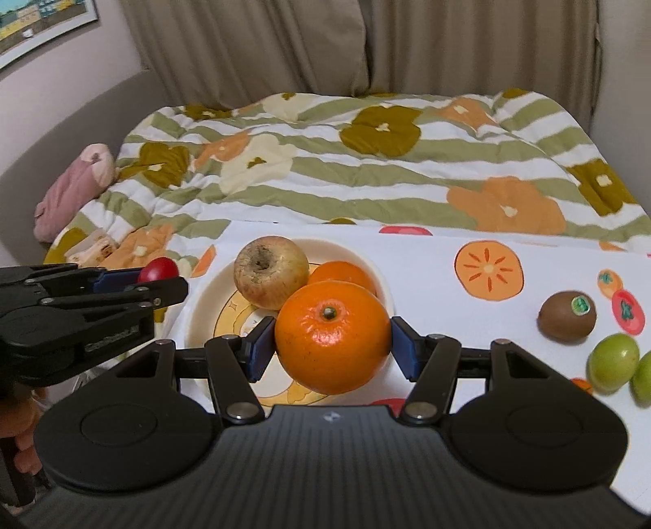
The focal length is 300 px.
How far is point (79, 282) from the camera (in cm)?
15.2
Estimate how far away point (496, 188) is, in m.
0.643
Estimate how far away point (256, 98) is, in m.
1.323
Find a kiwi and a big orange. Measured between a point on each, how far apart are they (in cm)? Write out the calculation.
Kiwi: at (568, 315), depth: about 21.0 cm
Big orange: at (333, 329), depth: about 11.6 cm
Offset in the image plane: about 21.9 cm
Depth offset = 21.0 - 11.6 = 9.4 cm
Straight-line distance = sqrt(offset in the image plane^2 + depth offset^2) = sqrt(21.9^2 + 9.4^2) = 23.8 cm
